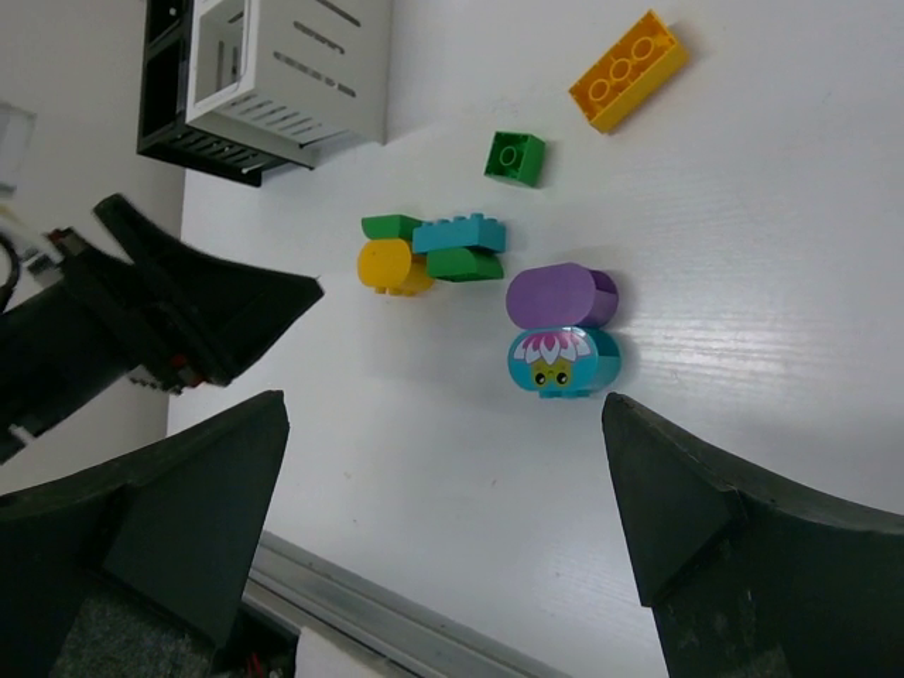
The maximum extent of the purple lego seen at 560,295 is roughly 7 centimetres.
In this image, the depth of the yellow lego seen at 647,55 is roughly 32 centimetres.
Edge to edge, the yellow lego seen at 647,55 spans 4 centimetres.
Measured across, the green lego seen at 516,154 comes to 4 centimetres.
A grasp on the purple lego seen at 560,295 requires a jaw opening of about 4 centimetres.
